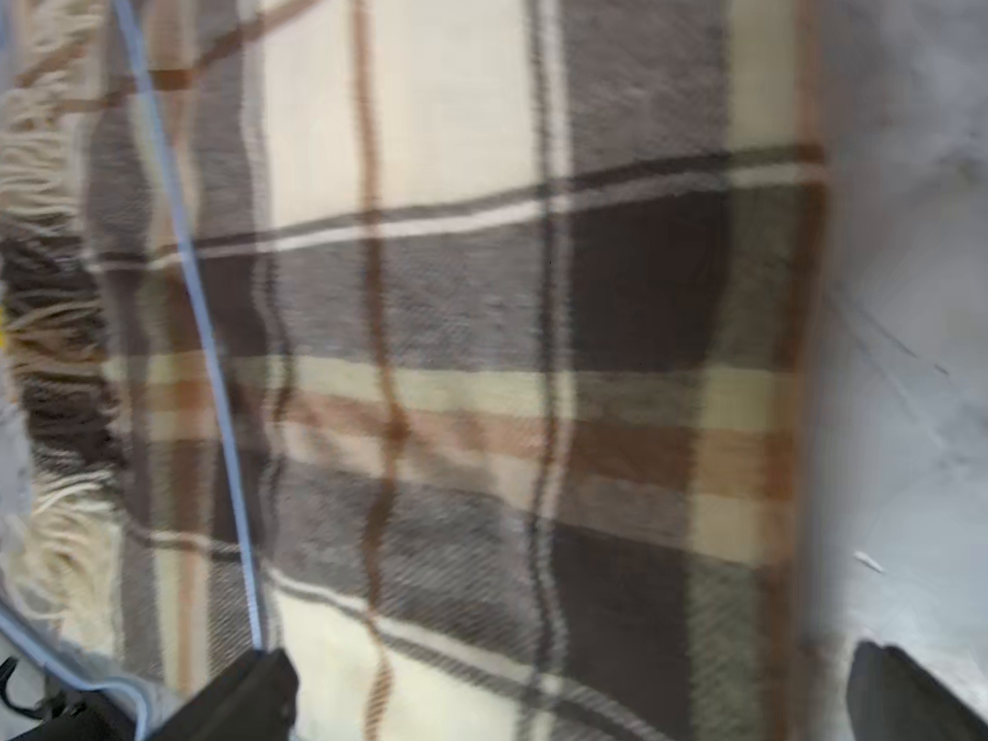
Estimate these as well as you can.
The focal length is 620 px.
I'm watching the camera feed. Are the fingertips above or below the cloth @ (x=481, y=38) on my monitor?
Below.
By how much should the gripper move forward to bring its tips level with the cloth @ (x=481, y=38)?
13.0 centimetres.
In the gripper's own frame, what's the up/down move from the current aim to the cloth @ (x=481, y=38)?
7.8 centimetres up.
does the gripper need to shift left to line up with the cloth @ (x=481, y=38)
Yes.
